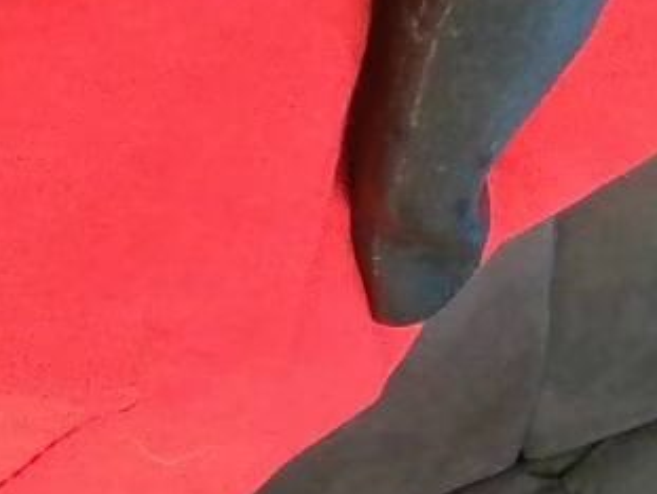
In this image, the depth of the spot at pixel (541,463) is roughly 858 mm.
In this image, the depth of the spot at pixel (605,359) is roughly 712 mm.
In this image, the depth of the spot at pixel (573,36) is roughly 60 mm.
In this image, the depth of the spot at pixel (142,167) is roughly 59 mm.
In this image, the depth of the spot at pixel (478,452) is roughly 767 mm.
